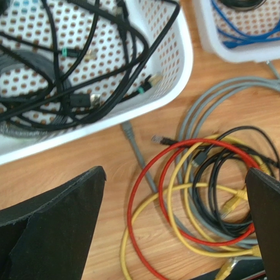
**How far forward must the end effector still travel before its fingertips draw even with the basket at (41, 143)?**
About 8.7 centimeters.

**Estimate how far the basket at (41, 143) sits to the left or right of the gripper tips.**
14.3 centimeters left.

